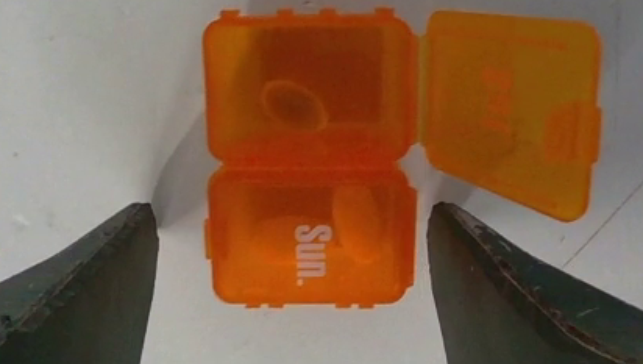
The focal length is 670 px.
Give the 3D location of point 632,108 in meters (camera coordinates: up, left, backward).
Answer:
(0.016, -0.068, -0.149)

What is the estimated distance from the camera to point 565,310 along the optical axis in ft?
0.293

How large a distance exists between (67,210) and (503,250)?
96mm

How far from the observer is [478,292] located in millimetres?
111

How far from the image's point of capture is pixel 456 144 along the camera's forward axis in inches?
4.93

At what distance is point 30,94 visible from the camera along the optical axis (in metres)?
0.144

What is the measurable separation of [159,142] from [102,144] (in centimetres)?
1.3

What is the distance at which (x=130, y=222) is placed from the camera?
0.422ft

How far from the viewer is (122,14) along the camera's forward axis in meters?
0.140

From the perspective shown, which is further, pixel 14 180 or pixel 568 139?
pixel 14 180

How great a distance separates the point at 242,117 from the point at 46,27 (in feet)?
0.164

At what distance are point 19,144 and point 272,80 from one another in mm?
63

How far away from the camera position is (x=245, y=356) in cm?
16.3

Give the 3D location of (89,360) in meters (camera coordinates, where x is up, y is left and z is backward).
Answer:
(-0.027, 0.035, -0.102)

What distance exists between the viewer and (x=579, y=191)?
11.0cm

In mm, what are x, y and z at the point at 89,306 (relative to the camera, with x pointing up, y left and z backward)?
(-19, 35, -101)

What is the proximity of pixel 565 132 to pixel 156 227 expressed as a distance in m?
0.088

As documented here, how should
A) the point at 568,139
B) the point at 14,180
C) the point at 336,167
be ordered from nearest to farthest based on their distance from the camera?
the point at 568,139 < the point at 336,167 < the point at 14,180

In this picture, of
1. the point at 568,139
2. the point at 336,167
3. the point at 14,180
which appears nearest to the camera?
the point at 568,139

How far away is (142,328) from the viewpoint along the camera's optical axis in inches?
5.41

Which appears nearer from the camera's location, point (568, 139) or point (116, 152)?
point (568, 139)

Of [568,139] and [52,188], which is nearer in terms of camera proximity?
[568,139]
